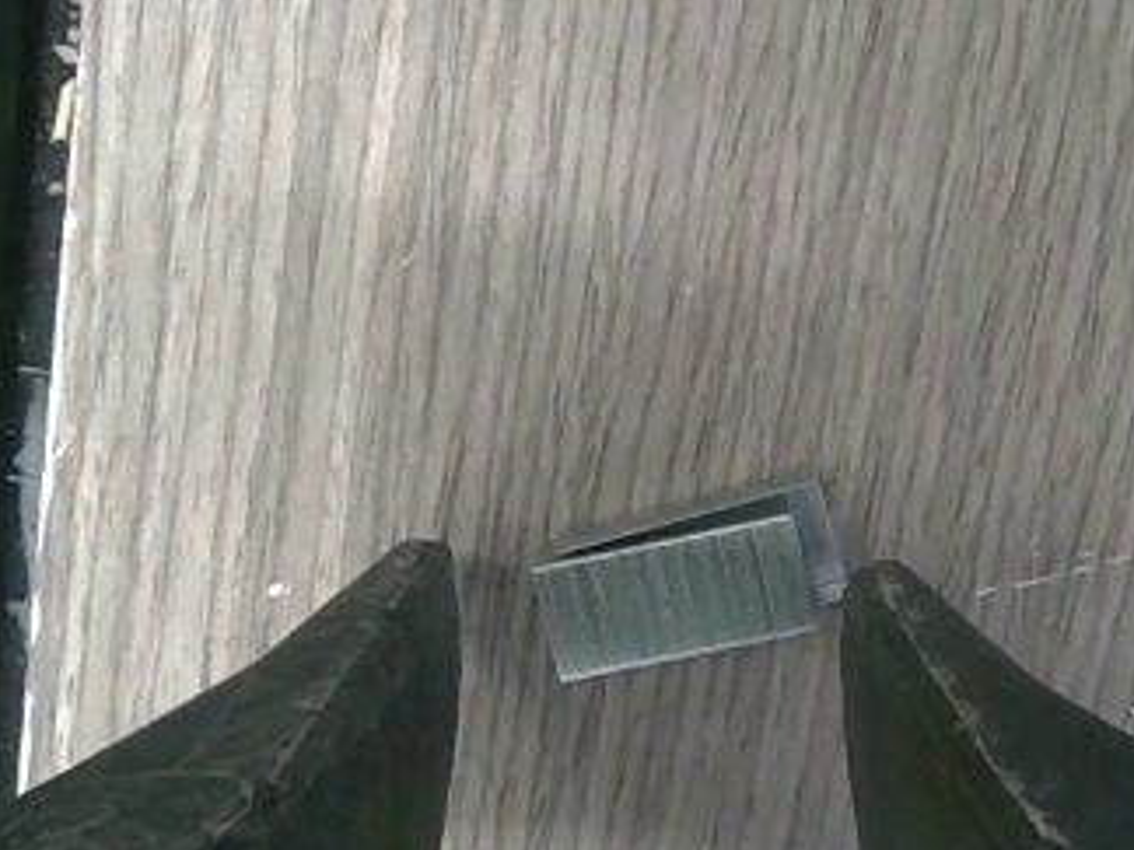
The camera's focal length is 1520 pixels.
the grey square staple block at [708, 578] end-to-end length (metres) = 0.030
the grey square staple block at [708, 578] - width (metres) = 0.015
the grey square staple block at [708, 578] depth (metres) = 0.151
